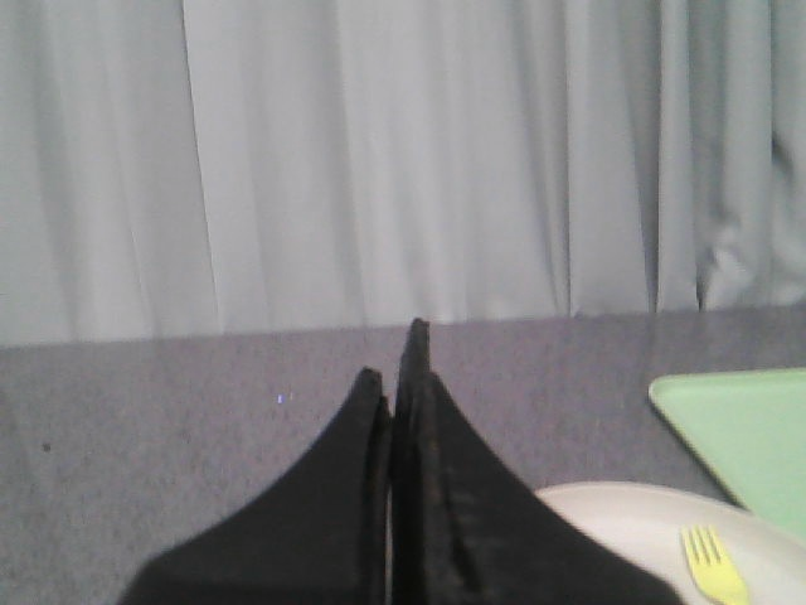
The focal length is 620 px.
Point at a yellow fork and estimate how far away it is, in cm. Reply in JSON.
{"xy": [714, 574], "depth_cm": 36.0}
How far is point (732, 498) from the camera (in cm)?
43.5
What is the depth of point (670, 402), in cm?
56.0
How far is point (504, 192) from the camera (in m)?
0.74
